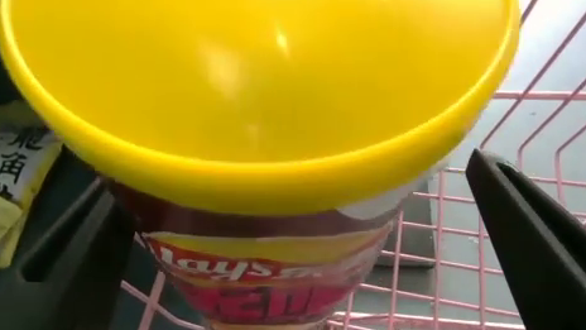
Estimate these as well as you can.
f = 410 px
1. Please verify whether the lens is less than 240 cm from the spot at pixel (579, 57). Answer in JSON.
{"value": true}
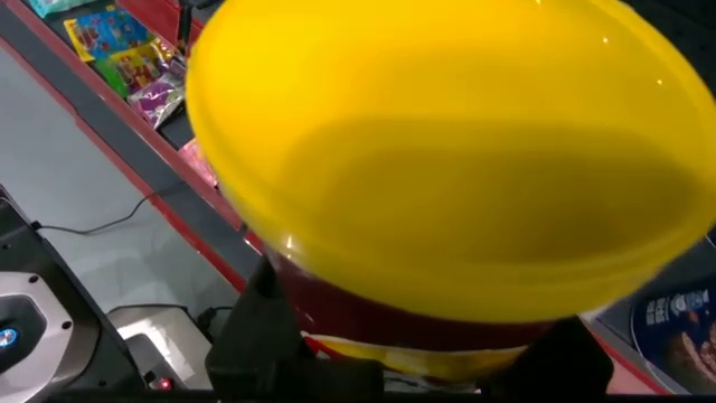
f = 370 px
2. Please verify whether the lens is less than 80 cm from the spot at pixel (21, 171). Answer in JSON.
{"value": false}
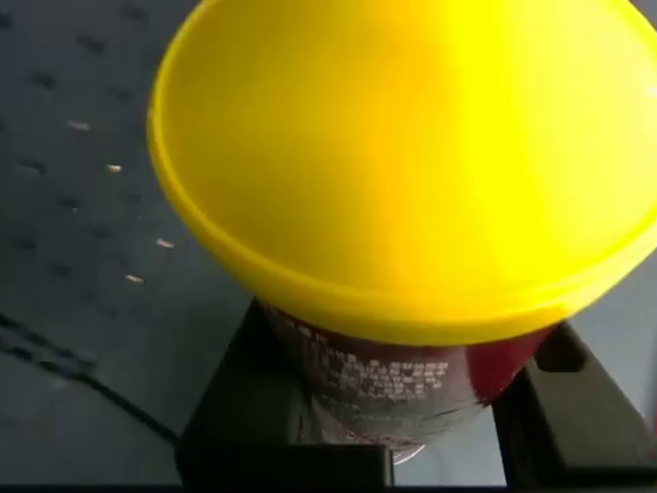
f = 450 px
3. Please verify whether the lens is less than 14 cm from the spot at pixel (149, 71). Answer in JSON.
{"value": false}
